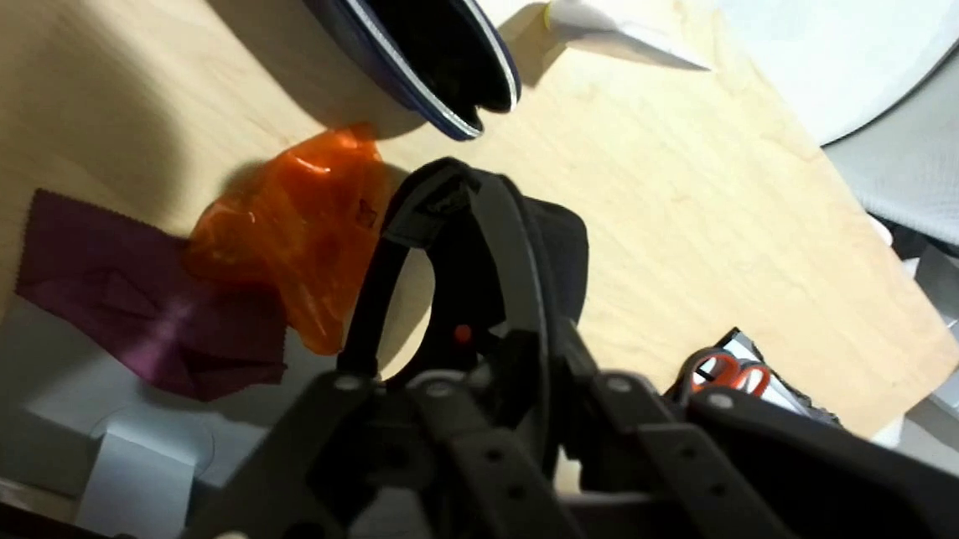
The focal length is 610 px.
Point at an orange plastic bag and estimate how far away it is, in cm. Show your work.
Location: (309, 230)
Opposite edges: (268, 285), (371, 128)
Size in pixels = √((371 − 268)² + (285 − 128)²) = 188 px
Physical size ≈ 12.0 cm
Depth = focal length × physical size / size in pixels = 610 × 12.0 / 188 = 38.9 cm
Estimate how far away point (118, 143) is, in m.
0.36
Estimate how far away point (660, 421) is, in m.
0.12
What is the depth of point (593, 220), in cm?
45.7
